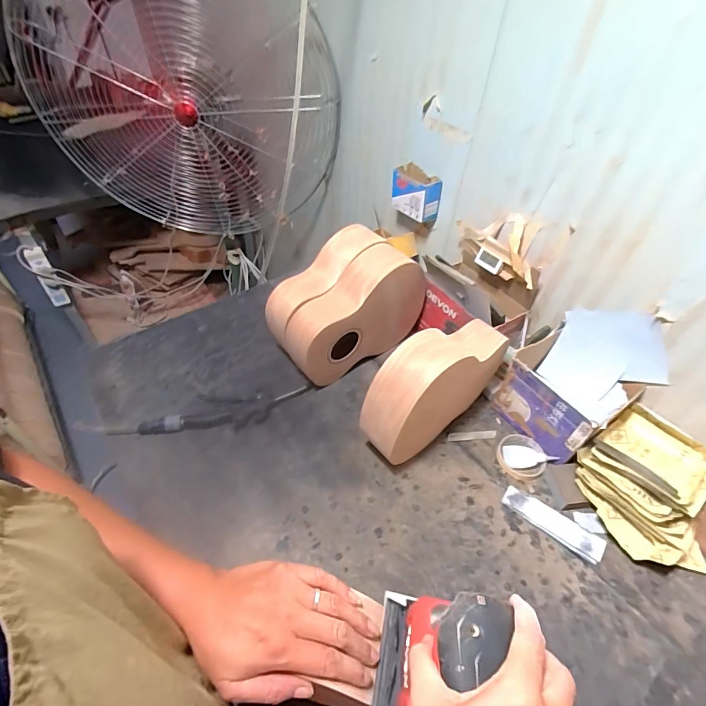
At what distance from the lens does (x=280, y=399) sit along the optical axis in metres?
0.794

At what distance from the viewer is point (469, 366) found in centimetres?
62.6

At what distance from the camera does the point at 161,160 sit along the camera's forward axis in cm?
109.3

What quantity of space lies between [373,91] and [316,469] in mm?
912

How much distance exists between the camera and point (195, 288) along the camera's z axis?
1946 mm

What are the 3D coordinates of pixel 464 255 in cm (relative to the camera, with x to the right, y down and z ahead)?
(25.0, -21.7, 90.3)

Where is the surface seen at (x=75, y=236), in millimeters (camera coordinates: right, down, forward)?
(-1276, -535, 1856)

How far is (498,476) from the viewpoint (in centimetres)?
71.0

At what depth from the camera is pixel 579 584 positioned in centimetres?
59.3

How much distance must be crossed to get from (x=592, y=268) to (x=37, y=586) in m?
0.788

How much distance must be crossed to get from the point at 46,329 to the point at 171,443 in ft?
5.711

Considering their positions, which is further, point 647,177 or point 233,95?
point 233,95

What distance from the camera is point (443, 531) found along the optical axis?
0.640m

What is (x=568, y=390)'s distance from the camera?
29.88 inches

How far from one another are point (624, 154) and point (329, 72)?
0.695 meters

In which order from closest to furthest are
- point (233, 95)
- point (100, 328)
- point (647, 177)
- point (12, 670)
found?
point (12, 670) < point (647, 177) < point (233, 95) < point (100, 328)

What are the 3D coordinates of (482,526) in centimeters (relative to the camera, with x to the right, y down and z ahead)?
(20.8, 27.9, 64.8)

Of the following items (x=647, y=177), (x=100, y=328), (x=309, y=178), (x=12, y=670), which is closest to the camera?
(x=12, y=670)

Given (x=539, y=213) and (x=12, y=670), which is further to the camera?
(x=539, y=213)

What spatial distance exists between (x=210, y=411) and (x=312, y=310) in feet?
0.919

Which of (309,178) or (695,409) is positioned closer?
(695,409)

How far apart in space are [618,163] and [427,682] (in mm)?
676

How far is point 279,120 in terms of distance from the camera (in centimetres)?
99.0
